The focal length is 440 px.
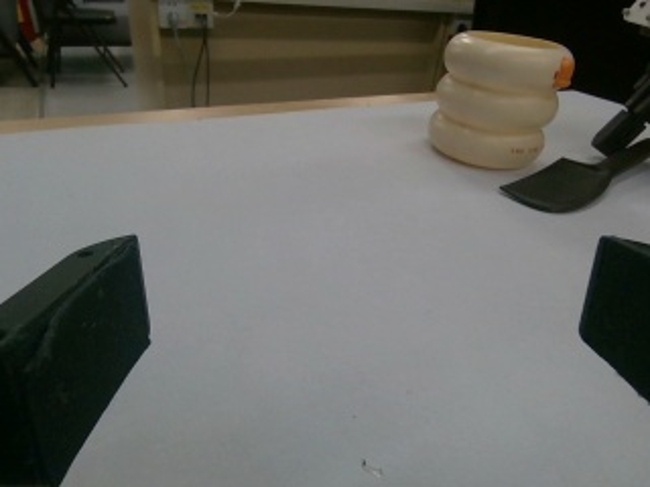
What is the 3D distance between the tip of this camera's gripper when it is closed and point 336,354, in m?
0.090

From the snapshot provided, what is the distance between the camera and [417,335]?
208mm

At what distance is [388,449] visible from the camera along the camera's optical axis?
15.8 centimetres

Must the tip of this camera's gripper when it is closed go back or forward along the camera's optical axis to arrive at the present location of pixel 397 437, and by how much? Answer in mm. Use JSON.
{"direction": "forward", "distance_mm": 49}

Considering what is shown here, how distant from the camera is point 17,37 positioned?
9.789 feet

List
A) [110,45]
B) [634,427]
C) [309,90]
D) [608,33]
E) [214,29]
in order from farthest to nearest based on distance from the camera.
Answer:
1. [110,45]
2. [309,90]
3. [214,29]
4. [608,33]
5. [634,427]

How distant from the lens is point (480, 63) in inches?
13.78

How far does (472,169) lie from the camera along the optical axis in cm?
38.8

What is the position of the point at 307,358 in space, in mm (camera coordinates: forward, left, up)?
(190, 8, -50)

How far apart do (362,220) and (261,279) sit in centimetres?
9.3

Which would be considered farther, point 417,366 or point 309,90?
point 309,90

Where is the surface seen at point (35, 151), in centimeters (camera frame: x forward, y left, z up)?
(33.9, 22.7, 7.3)

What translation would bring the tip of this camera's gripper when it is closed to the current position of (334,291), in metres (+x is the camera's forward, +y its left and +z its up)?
(0.116, 0.003, -0.017)

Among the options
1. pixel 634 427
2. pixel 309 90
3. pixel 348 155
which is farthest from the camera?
pixel 309 90

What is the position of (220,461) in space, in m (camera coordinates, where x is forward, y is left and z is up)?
(0.148, 0.035, -0.074)

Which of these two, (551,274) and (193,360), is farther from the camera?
(551,274)

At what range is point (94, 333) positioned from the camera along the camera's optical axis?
7.1 cm

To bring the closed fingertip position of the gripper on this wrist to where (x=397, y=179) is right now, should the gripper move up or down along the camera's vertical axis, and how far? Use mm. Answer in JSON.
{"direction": "up", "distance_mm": 59}

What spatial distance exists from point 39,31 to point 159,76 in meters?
2.835

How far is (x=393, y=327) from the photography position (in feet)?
0.692

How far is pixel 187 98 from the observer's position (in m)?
1.554

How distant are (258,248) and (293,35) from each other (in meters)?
1.553

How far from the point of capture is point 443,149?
0.399 m

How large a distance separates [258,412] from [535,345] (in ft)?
0.437

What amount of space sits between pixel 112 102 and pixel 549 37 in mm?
2393

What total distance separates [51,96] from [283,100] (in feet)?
6.079

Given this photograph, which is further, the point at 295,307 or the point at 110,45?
the point at 110,45
